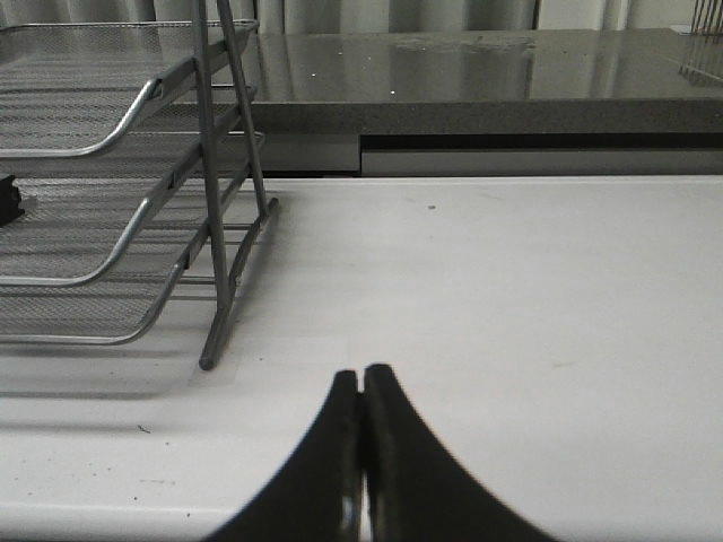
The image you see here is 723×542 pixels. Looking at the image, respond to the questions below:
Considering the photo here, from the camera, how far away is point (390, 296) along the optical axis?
46.2cm

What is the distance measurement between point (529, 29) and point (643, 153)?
23.26 inches

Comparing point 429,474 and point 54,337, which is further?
point 54,337

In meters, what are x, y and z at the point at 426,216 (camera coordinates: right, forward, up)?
(0.073, 0.592, 0.044)

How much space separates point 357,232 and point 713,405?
332mm

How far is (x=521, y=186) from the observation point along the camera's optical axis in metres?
0.65

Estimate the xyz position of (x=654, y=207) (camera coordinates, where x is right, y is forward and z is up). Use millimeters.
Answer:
(316, 598, 54)

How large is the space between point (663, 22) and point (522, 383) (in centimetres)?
104.2

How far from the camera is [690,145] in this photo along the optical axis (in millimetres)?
658

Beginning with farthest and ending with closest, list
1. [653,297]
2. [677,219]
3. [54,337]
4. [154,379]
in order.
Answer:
[677,219]
[653,297]
[154,379]
[54,337]

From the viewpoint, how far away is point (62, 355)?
402 millimetres

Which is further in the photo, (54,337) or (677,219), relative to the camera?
(677,219)

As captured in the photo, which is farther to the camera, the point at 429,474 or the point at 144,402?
the point at 144,402

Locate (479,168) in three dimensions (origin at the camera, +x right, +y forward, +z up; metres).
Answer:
(0.149, 0.683, 0.109)

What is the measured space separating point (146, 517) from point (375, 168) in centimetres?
48.8

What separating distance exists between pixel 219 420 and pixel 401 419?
0.28 meters

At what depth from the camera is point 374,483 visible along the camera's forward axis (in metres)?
0.09

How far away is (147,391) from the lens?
14.51 inches

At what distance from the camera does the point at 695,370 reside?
1.232 ft

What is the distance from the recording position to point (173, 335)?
0.42m

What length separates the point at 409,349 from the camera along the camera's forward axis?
40.0 cm

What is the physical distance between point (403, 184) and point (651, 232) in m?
0.27

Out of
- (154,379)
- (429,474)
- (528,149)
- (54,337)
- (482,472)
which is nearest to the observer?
(429,474)
